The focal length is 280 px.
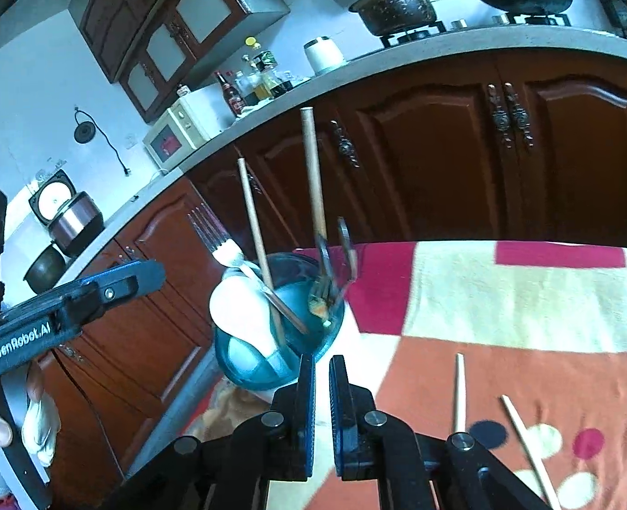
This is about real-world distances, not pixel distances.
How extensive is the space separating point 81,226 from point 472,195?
1.346 meters

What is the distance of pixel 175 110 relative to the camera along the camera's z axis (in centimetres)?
112.6

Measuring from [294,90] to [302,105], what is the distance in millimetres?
50

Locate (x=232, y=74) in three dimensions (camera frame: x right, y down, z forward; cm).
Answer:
(-35.7, -81.9, 102.9)

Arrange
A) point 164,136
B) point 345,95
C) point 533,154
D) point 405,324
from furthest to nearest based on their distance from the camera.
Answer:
point 164,136, point 345,95, point 533,154, point 405,324

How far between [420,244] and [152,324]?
1090 millimetres

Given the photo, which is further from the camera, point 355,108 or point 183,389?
point 183,389

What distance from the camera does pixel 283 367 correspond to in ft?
0.795

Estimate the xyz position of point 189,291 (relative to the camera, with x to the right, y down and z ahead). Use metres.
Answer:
(-0.549, 0.149, 1.144)

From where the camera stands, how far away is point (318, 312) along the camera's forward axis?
0.636 feet

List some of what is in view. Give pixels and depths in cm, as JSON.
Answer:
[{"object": "patterned cloth", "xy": [518, 316], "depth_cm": 22.0}, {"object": "cup", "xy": [259, 366], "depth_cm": 23.3}]

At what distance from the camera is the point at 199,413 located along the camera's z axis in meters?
0.343

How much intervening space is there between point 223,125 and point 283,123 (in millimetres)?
701

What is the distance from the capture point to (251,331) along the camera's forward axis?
9.61 inches

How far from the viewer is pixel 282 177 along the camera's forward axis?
0.896 meters

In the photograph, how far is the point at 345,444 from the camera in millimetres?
66

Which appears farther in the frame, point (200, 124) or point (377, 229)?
point (200, 124)

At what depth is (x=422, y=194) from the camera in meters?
0.690
